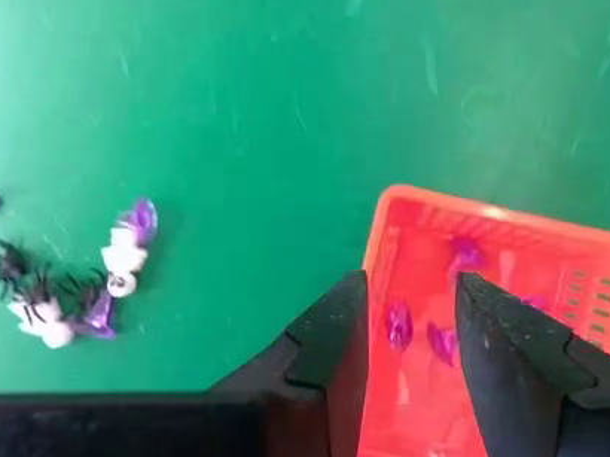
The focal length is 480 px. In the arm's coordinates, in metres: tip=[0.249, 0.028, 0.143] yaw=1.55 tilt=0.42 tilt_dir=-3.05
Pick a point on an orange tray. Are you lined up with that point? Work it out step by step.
Orange tray: at (589, 286)
Going straight down, the gripper lands at: (405, 265)
Offset right in the image ≈ 0.086 m
Offset up in the image ≈ -0.009 m
Image right, in the arm's axes = (cos(yaw), sin(yaw)) = (cos(1.55), sin(1.55)) = (0.021, 1.000)
Image up, in the arm's axes = (-sin(yaw), cos(yaw)) = (-1.000, 0.021)
Move = offset right * image right + offset up * image up = 0.086 * (0.021, 1.000) + (-0.009) * (-1.000, 0.021) = (0.011, 0.086) m
Goal = tip + move = (0.249, 0.028) + (0.011, 0.086) = (0.260, 0.114) m
Distance to move = sqrt(0.011^2 + 0.086^2) = 0.087 m
Lined up (within 0.02 m)? 0.087 >= 0.02, so no
